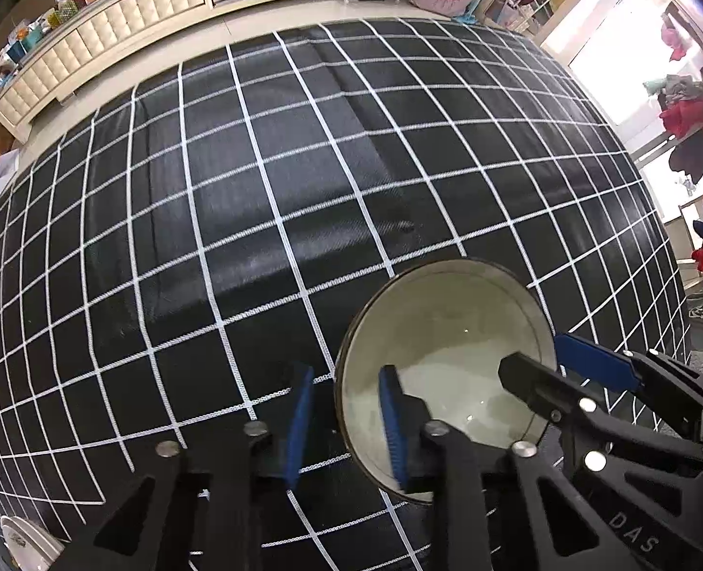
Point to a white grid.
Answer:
(244, 190)

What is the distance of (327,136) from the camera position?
0.621 ft

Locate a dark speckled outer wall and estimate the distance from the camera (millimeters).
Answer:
(445, 357), 153 millimeters

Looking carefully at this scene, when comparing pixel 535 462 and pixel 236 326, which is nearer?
pixel 535 462

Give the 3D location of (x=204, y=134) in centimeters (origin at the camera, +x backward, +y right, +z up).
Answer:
(-18.0, -11.0, 11.5)

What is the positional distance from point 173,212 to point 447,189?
0.617 ft

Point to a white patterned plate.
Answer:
(29, 549)

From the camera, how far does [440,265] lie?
0.393 ft

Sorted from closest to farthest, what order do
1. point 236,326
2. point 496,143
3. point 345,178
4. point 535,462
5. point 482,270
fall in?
point 535,462
point 482,270
point 236,326
point 345,178
point 496,143

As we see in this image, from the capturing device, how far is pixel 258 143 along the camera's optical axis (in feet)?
0.599

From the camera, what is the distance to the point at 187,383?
0.145 metres

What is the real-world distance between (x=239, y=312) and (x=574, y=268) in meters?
0.254

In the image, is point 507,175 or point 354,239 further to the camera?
point 507,175

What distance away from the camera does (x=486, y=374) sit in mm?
145

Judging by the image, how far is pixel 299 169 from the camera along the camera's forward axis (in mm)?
181

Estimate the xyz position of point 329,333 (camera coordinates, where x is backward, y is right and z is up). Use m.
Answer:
(-0.161, -0.012, -0.026)

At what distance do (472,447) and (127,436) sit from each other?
0.648 feet

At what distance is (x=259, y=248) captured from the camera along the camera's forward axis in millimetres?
166

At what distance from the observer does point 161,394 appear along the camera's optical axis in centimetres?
14.1

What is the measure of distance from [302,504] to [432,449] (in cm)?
11.8
